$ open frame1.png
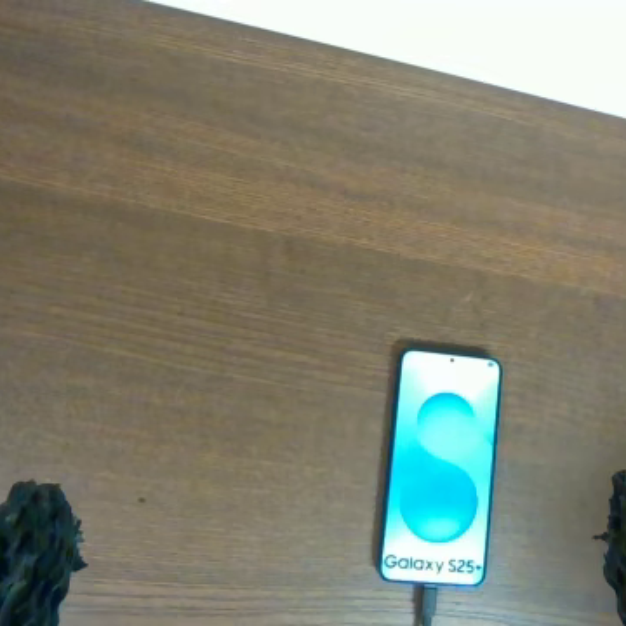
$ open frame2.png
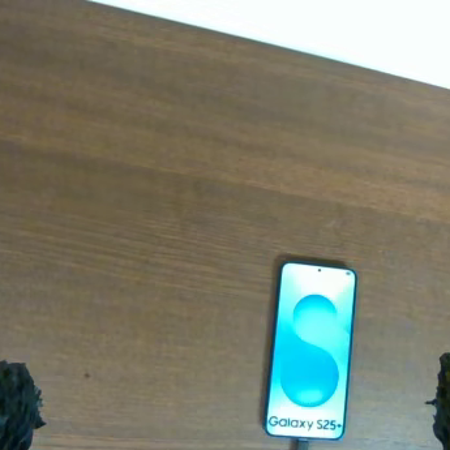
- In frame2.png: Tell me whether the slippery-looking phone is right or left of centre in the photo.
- Right.
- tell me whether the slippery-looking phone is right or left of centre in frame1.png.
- Right.
